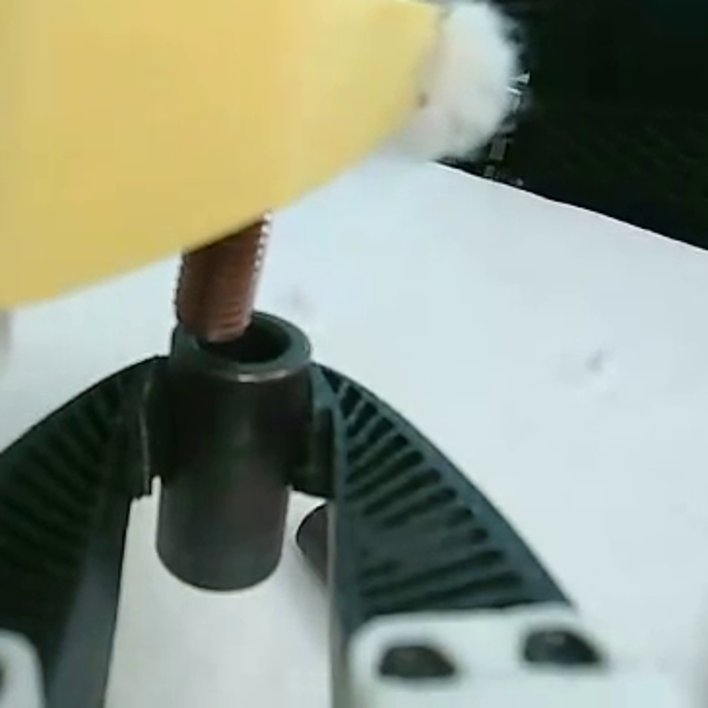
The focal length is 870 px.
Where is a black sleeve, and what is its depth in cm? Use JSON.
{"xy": [233, 460], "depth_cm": 11.7}
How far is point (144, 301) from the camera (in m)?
0.350
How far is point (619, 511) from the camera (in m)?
0.278
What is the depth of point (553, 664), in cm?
7.6
